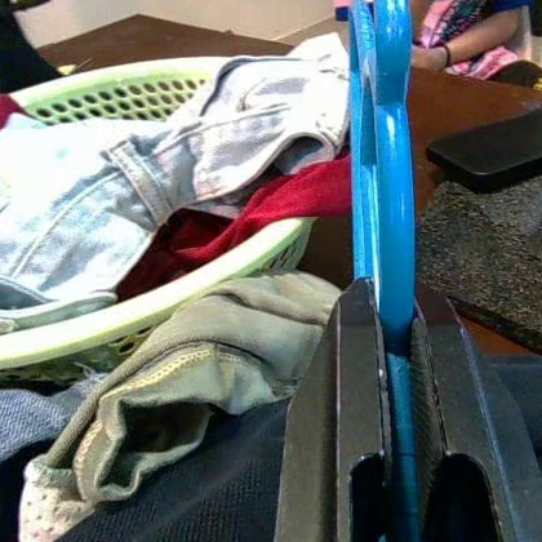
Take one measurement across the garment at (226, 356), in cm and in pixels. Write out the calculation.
Physical span ~ 12.3 cm
Edges: (26, 483), (336, 288)
Apparent span = sqrt((336 - 26)**2 + (483 - 288)**2) = 366 px
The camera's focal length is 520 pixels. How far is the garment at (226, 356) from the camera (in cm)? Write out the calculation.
Distance = focal length * physical span / apparent span = 520 * 12.3 / 366 = 17.5 cm
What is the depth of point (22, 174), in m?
0.24
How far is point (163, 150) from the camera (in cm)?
25.9
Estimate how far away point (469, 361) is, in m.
0.08
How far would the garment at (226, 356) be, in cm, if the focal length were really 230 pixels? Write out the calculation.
Distance = focal length * physical span / apparent span = 230 * 12.3 / 366 = 7.7 cm
